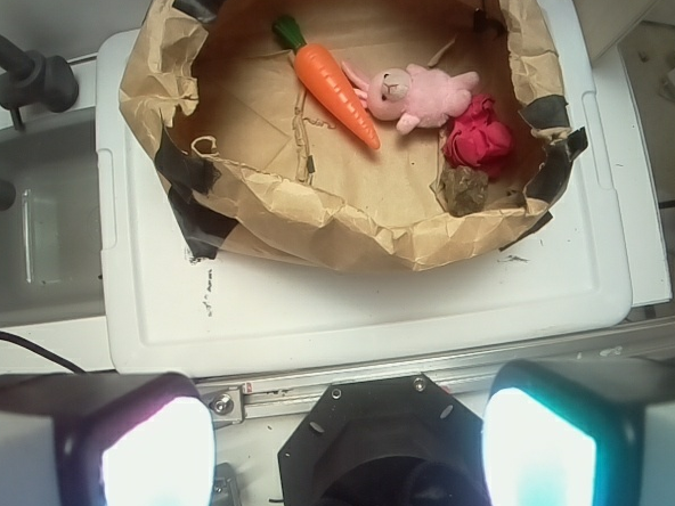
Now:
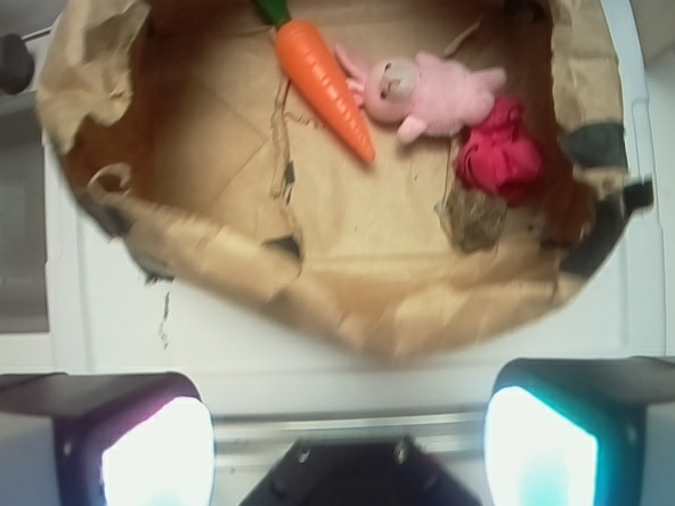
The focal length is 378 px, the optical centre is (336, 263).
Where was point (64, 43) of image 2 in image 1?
[145, 57]
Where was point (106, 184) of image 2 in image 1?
[201, 148]
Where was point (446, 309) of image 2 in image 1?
[449, 227]
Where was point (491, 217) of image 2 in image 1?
[477, 187]
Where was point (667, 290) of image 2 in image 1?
[628, 242]
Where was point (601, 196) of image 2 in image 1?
[551, 143]
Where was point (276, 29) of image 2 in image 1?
[294, 51]
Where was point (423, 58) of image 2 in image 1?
[413, 68]
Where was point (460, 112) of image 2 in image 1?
[445, 107]
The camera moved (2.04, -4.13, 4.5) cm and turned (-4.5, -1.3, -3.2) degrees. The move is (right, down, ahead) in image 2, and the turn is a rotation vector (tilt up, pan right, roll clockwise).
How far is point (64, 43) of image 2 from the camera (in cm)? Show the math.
In image 1: (145, 57)
Lens distortion: too large to triangulate
Depth by eye ≈ 14.1 cm
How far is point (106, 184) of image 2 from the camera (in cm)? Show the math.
In image 1: (201, 148)
Lens distortion: too large to triangulate
Depth by eye ≈ 11.4 cm
